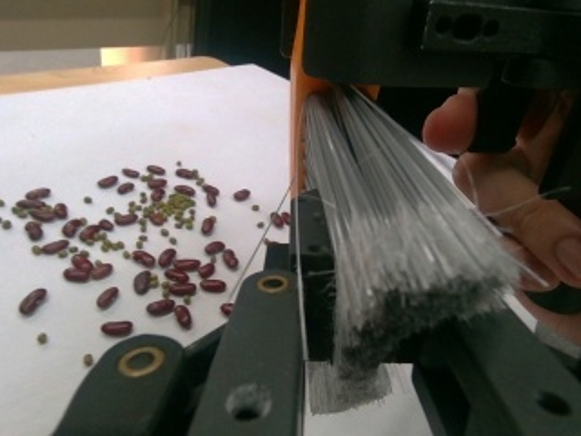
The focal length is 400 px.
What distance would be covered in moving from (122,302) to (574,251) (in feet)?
0.71

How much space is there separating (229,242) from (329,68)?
0.22 m

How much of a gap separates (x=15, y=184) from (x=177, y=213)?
4.65 inches

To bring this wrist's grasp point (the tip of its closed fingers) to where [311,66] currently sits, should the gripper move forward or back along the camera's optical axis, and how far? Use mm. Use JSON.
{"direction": "back", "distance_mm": 33}

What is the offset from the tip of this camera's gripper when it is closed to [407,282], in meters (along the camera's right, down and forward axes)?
(0.005, 0.008, -0.052)

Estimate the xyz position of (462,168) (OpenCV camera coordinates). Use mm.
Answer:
(65, -19, 148)

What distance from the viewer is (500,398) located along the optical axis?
4.9cm

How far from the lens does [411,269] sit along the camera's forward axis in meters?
0.06

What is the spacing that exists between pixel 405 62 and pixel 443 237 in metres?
0.04

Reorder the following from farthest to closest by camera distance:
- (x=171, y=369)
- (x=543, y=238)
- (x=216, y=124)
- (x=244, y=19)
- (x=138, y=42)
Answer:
(x=138, y=42) > (x=244, y=19) > (x=216, y=124) > (x=543, y=238) > (x=171, y=369)

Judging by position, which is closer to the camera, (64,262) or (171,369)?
(171,369)

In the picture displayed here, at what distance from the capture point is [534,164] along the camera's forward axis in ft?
0.44

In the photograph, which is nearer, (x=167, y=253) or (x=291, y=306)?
(x=291, y=306)

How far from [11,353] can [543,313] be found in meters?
0.24

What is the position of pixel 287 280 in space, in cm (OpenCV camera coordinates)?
(0.0, 1.2, 7.7)

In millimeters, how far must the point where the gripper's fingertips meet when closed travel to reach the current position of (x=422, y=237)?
49

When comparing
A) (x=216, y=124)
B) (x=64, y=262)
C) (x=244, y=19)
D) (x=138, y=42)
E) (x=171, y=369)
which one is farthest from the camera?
(x=138, y=42)

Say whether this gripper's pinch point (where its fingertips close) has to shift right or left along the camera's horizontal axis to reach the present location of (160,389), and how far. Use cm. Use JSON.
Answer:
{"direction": "left", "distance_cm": 3.1}

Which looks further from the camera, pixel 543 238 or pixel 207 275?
pixel 207 275

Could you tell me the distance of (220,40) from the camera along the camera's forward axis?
1.38m

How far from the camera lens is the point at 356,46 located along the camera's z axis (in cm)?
7.1

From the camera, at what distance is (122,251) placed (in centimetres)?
26.0

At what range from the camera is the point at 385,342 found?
0.07 metres

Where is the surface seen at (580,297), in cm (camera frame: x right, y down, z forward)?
(10.2, 2.8, 13.5)

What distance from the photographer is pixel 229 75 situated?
580mm

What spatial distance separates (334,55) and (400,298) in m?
0.05

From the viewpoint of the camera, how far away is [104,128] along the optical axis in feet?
1.27
